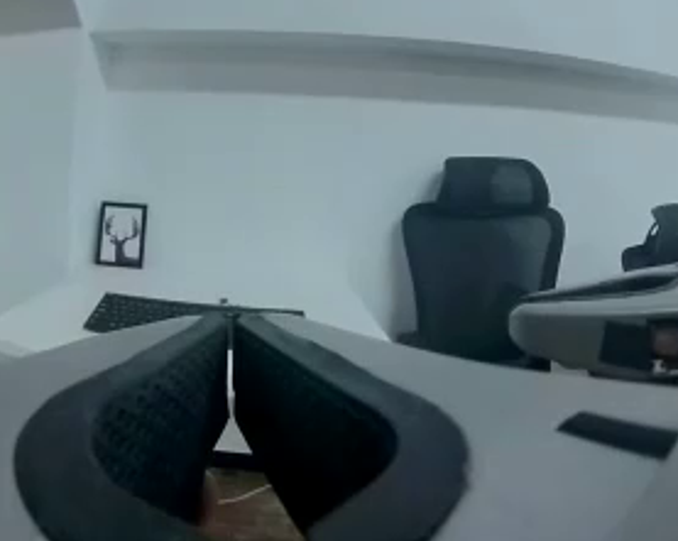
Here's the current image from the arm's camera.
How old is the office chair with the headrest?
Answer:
I can't tell the chair's age from the photo.
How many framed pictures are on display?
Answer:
One framed picture.
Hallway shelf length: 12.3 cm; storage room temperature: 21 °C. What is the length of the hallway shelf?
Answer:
12.3 cm
Which one's further back, point column 47, row 194 or point column 248, row 74?
Answer:
point column 248, row 74
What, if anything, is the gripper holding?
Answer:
The gripper doesn't appear to be holding anything.
farther from camera: point column 490, row 263 or the keyboard seen at column 133, row 312?
Answer:
point column 490, row 263
I'd like to know the distance between the keyboard seen at column 133, row 312 and point column 341, row 138. In meters, please.
Answer:
0.788 metres
Point column 566, row 248 is less than 0.6 metres from camera, true? Answer yes or no.
Answer:
no
